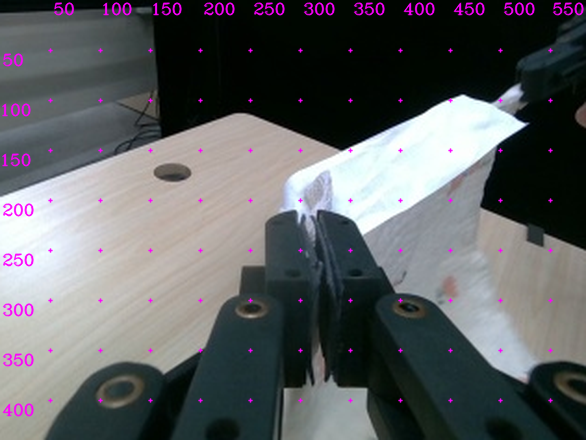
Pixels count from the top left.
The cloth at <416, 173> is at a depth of 7 in.
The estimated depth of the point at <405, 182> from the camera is 7 in.
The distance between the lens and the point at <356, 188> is 6 in.
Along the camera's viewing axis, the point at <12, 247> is 15 in out.
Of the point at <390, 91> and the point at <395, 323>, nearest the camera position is the point at <395, 323>.
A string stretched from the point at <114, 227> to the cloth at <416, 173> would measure 14 in.
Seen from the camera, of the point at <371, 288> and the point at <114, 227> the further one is the point at <114, 227>.
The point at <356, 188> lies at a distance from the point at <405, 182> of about 1 in.
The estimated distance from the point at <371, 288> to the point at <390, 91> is 45 in.
